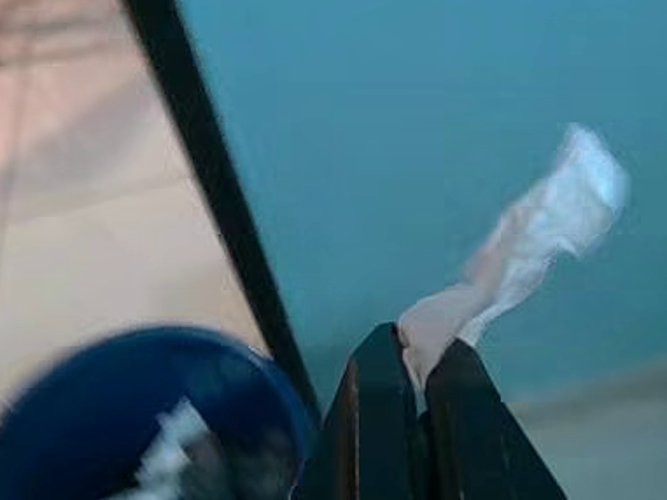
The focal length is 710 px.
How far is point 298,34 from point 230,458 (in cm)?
37.5

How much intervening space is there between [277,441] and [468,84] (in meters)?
0.315

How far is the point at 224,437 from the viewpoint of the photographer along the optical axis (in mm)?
617

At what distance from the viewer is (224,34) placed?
0.349 metres

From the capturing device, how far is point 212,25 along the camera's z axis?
0.344 metres

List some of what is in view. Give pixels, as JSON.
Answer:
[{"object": "white tissue", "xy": [526, 242]}]

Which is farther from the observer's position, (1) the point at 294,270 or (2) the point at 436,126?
(1) the point at 294,270

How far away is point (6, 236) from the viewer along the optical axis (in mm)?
1080

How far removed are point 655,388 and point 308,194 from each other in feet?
1.729

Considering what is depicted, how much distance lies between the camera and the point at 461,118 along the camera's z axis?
0.421 meters

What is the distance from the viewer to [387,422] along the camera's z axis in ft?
0.250

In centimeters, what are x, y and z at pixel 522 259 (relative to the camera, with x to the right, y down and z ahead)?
(2.5, 0.1, 9.5)

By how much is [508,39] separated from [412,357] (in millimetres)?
331

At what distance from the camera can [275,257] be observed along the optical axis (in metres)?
0.496

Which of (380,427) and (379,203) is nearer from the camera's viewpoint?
(380,427)

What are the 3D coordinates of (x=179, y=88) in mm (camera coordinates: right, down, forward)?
(-80, -84, 371)

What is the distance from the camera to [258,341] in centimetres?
88.4

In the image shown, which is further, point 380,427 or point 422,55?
point 422,55
